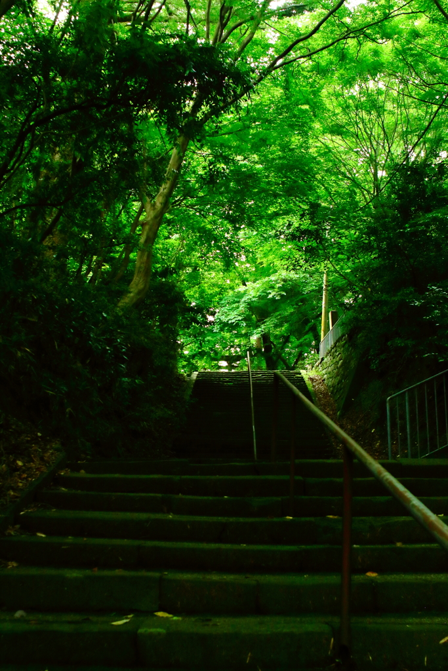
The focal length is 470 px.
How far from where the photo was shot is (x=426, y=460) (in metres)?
4.74

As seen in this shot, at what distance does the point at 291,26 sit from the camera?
8602mm

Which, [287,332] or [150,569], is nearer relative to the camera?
[150,569]

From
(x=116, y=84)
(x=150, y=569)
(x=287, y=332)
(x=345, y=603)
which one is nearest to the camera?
(x=345, y=603)

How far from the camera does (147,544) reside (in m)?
3.10

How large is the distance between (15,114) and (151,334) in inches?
188

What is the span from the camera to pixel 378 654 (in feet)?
7.38

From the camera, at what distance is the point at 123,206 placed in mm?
7430

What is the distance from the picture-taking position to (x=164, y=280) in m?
10.5

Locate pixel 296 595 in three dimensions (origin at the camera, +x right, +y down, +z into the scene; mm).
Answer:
(418, 1491, 2674)

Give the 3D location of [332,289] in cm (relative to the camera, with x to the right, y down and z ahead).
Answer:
(240, -100, 1027)

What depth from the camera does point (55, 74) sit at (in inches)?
172

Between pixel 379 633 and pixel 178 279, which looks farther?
pixel 178 279

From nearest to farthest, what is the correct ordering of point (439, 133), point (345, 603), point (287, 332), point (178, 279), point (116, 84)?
point (345, 603) < point (116, 84) < point (439, 133) < point (178, 279) < point (287, 332)

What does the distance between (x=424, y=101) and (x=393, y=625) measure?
842 cm

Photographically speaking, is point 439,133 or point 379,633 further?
point 439,133

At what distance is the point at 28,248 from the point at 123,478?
229cm

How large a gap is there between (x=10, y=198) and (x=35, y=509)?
3.20 meters

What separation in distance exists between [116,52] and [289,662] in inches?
178

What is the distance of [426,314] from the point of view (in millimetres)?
7469

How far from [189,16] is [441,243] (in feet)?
19.3

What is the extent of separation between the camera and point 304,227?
9.85 m

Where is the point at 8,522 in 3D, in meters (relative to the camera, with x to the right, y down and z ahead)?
(-1.57, 1.36, 3.39)
